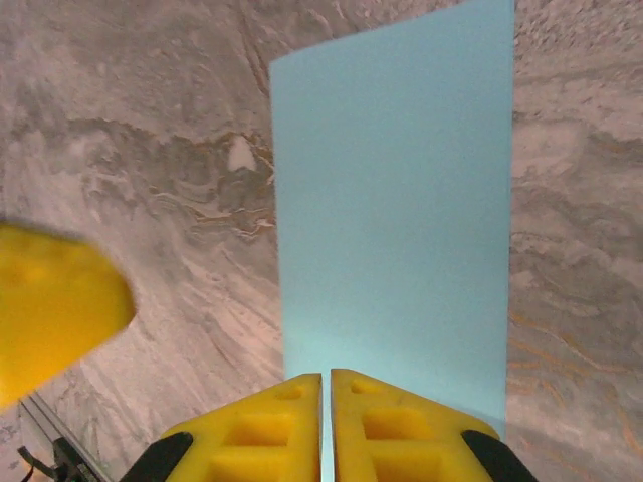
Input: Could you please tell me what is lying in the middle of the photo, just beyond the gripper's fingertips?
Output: It looks like a plain light blue sheet of paper.
Input: gripper has to go left to reach the paper at (402, 200)? Answer yes or no.
Output: No.
Input: Which direction along the image's vertical axis must the gripper shift to point at the paper at (402, 200)?
Output: Up.
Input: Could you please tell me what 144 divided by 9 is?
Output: 144 divided by 9 is 16.
Input: what depth is the paper at (402, 200) at
In centimetres, please.
Output: 14.1 cm.
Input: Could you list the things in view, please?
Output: Blue sheet, yellow gripper fingers, blurry yellow object, marbled surface, dark metal part
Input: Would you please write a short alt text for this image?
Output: A robot gripper's yellow fingers point towards a light blue sheet on a grey, marble-patterned surface.
